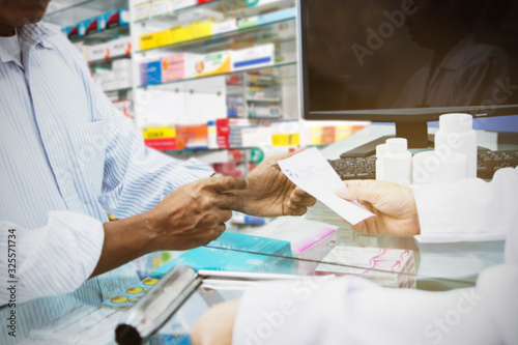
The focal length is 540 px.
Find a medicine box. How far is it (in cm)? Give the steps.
Position in the image: (235, 258)
Edges: (151, 272), (290, 252)
Size in pixels = √((290 − 151)² + (272 − 252)²) = 140 px
Actual size ≈ 17.3 cm
Depth = focal length × actual size ÷ size in pixels = 540 × 17.3 ÷ 140 = 66.7 cm
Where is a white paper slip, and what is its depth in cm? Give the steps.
Position in the image: (321, 183)
Edges: (290, 156), (363, 220)
Size in pixels = √((363 − 290)² + (220 − 156)²) = 97 px
Actual size ≈ 13.4 cm
Depth = focal length × actual size ÷ size in pixels = 540 × 13.4 ÷ 97 = 74.6 cm
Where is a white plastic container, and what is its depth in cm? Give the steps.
Position in the image: (458, 138)
Edges: (445, 114), (476, 176)
Size in pixels = √((476 − 445)² + (176 − 114)²) = 69 px
Actual size ≈ 10.1 cm
Depth = focal length × actual size ÷ size in pixels = 540 × 10.1 ÷ 69 = 79.0 cm
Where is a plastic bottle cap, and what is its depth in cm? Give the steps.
Position in the image: (456, 122)
Edges: (439, 122), (472, 122)
Size in pixels = 472 − 439 = 33 px
Actual size ≈ 4.9 cm
Depth = focal length × actual size ÷ size in pixels = 540 × 4.9 ÷ 33 = 80.2 cm
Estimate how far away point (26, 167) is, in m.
0.818
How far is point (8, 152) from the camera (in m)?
0.803
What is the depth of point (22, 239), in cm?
61.2
